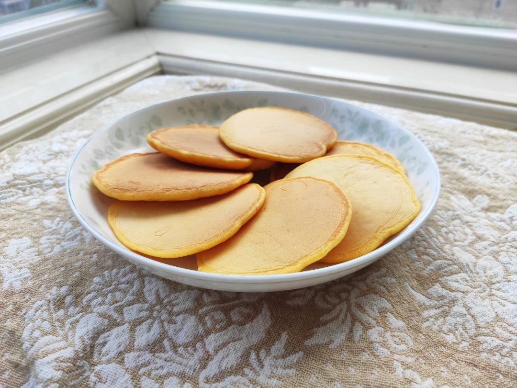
The image puts the round pancake @ (x=163, y=178) at a depth of 31.5 cm.
Of the spot at pixel (x=167, y=154) and the spot at pixel (x=185, y=116), the one farther from the camera is the spot at pixel (x=185, y=116).
The spot at pixel (x=88, y=268) sits 30.1 cm from the camera.
The estimated distance from the round pancake @ (x=163, y=178) to the spot at pixel (x=185, y=116) is 10.9 cm.
The spot at pixel (x=388, y=209) sits 30.0 cm from the camera.
The 3D distance between the spot at pixel (x=88, y=268) and the spot at pixel (x=388, y=209) comes to 16.0 cm.
